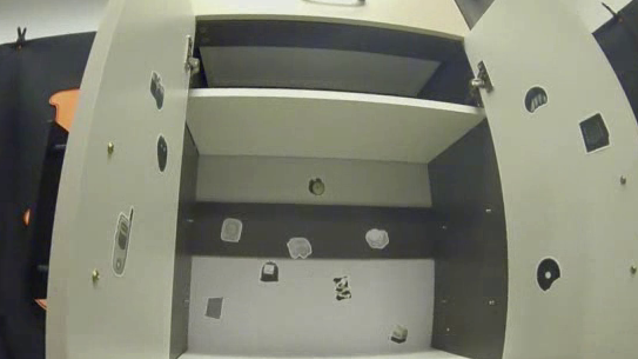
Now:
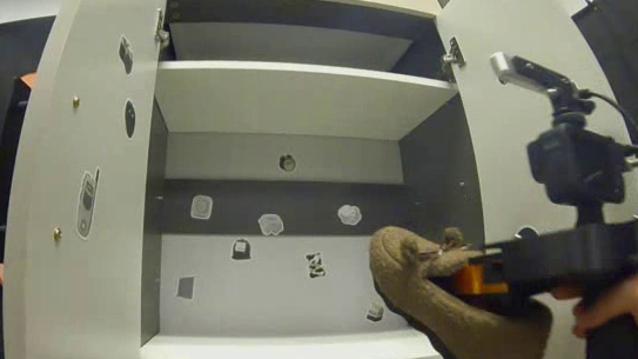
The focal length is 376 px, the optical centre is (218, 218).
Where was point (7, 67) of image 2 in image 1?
[39, 83]
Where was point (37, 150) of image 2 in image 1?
[75, 197]
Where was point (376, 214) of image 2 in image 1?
[404, 238]
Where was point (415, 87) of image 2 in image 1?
[443, 113]
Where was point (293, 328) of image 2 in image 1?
[318, 349]
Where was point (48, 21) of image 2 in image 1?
[81, 47]
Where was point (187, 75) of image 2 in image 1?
[217, 103]
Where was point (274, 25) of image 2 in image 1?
[303, 48]
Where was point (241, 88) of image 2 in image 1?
[271, 114]
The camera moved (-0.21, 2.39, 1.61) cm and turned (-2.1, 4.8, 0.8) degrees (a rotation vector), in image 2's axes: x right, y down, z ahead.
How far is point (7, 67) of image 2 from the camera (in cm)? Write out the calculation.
In image 1: (39, 83)
Lens distortion: too large to triangulate
Depth by eye ≈ 107.3 cm
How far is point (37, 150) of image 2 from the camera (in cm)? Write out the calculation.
In image 1: (75, 197)
Lens distortion: too large to triangulate
Depth by eye ≈ 20.1 cm
